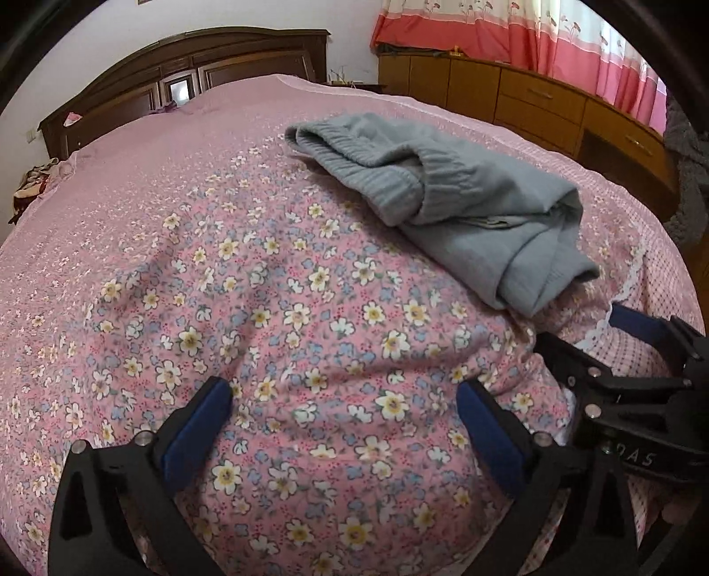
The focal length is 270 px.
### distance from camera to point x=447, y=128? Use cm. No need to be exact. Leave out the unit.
43

